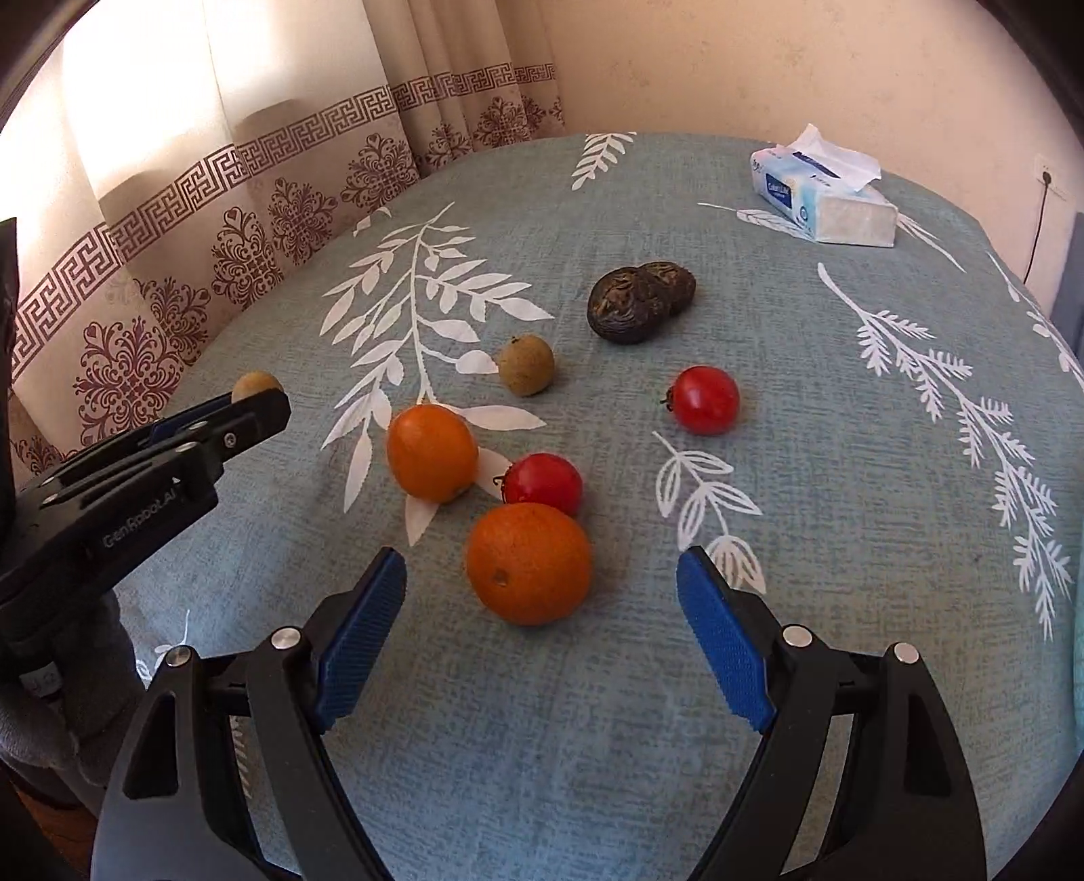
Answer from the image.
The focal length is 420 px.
Counting pixel rows from the top of the image, which of the tan-brown fruit near (525,362) or the orange near (528,555) has the lower row index?
The tan-brown fruit
Would pulling the tissue box near (796,185) to the left bring it closer to the centre of the photo?
Yes
